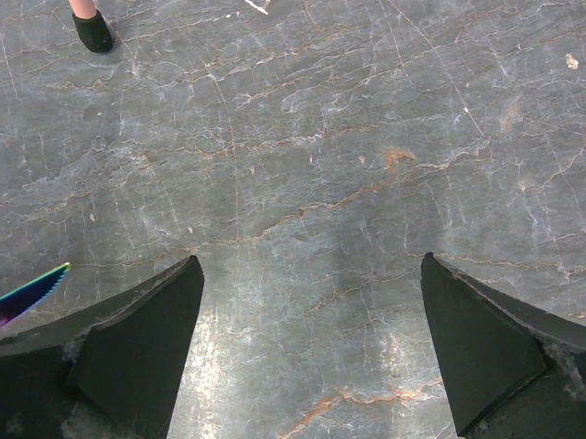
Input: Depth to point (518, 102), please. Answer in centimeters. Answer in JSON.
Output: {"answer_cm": 24.1}
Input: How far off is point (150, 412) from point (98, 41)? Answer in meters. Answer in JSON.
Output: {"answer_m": 0.266}
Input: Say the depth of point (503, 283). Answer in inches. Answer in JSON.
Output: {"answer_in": 9.2}
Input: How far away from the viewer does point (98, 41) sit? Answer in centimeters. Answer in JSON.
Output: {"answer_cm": 28.1}
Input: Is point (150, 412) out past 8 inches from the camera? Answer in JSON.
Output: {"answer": false}
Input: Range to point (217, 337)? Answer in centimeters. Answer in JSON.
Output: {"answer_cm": 26.1}
